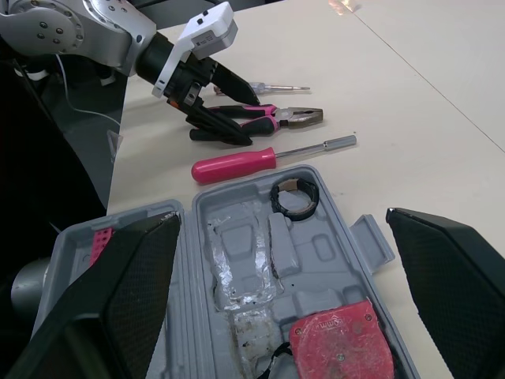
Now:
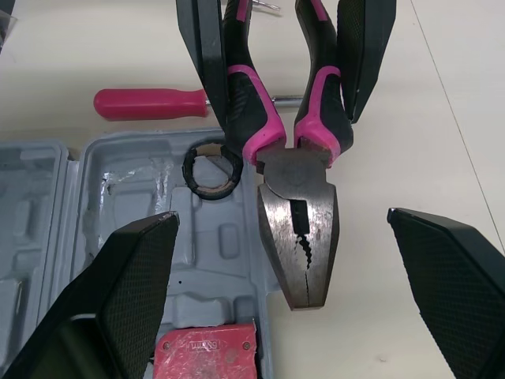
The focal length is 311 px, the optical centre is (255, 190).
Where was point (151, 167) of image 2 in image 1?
[243, 209]
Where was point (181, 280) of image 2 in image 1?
[293, 283]
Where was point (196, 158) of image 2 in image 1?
[279, 193]
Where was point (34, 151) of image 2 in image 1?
[154, 213]
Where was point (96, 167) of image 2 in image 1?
[203, 215]
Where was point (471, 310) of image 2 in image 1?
on the gripper
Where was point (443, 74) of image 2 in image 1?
[451, 103]
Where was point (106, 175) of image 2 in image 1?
[210, 221]
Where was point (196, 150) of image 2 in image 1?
[278, 186]
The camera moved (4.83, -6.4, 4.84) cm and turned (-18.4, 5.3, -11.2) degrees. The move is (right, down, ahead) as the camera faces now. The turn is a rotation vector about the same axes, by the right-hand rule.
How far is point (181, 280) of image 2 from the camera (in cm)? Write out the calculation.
In image 1: (293, 283)
Lens distortion: small
Without the rotation = (293, 283) rotated by (18.4, -5.3, 11.2) degrees = (255, 183)
Disparity in y = 183 - 280 = -97 px
Pixels from centre = 183 - 190 = -7 px
Depth = (focal length · move down - pixels from centre · move ahead) / disparity = (311 · (-6.4) - (-7) · 4.84) / (-97) = (-1990.4 - (-33.88)) / (-97) = -1956.52 / (-97) = 20.2 cm
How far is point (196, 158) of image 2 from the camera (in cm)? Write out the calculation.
In image 1: (279, 193)
Lens distortion: small
Without the rotation = (279, 193) rotated by (18.4, -5.3, 11.2) degrees = (260, 93)
Disparity in y = 93 - 158 = -65 px
Pixels from centre = 93 - 190 = -97 px
Depth = (focal length · move down - pixels from centre · move ahead) / disparity = (311 · (-6.4) - (-97) · 4.84) / (-65) = (-1990.4 - (-469.48)) / (-65) = -1520.92 / (-65) = 23.4 cm
